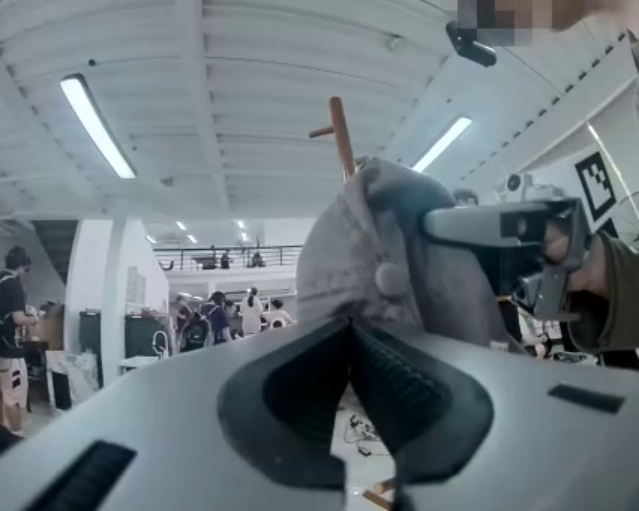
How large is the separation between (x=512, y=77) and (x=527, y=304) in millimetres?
2660

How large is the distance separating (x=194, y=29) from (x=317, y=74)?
935 mm

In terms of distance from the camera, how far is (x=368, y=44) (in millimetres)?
1144

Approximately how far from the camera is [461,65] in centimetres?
124.5

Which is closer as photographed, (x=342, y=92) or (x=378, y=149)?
(x=342, y=92)

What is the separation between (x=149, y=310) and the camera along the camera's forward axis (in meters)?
2.789

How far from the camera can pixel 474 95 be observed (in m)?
1.563

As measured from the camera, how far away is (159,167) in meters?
2.218

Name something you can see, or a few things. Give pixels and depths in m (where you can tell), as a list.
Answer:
- cap [372, 248]
- stand [344, 135]: 0.455 m

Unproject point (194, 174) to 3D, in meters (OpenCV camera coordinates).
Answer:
(-1.528, -0.913, 2.452)

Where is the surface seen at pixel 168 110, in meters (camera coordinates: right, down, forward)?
(-1.352, -1.182, 1.532)

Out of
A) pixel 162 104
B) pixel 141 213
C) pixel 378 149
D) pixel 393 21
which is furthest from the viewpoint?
pixel 141 213

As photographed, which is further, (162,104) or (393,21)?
(162,104)

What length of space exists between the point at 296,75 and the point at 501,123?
8.353 ft

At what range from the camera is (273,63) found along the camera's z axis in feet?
4.178

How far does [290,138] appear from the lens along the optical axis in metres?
2.094

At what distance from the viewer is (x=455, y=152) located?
2521 millimetres

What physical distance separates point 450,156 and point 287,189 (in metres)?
2.375
